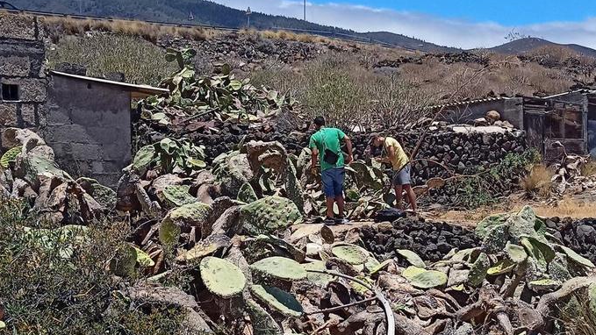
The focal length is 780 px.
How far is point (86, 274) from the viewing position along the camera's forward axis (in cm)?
470

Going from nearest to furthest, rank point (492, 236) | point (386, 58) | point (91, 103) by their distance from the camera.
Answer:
point (492, 236), point (91, 103), point (386, 58)

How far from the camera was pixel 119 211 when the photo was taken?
750 cm

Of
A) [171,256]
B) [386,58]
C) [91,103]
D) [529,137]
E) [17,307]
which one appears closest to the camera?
[17,307]

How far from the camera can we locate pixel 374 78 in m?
26.4

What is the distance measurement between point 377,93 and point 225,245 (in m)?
13.6

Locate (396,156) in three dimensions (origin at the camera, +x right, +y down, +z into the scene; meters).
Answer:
(1.45, -0.16, 11.41)

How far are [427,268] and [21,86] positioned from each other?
620 centimetres

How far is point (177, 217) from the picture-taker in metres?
5.92

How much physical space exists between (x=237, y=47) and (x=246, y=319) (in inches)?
1467

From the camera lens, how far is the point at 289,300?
5.26 m

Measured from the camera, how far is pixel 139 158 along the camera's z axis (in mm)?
11379

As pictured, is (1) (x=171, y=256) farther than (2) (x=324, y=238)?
No

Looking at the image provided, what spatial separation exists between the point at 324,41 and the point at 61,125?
37773mm

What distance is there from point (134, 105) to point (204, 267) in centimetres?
1162

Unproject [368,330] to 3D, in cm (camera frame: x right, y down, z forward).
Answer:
(48, 112, 536)

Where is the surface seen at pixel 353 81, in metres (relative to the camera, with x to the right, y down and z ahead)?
(1.54, -2.40, 21.49)

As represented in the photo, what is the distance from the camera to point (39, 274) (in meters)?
4.51

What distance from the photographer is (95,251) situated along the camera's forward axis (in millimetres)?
4815

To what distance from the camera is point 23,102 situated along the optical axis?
10.4 meters

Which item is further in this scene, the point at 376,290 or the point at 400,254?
the point at 400,254

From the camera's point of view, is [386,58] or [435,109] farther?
[386,58]

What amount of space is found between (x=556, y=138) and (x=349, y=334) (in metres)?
14.9
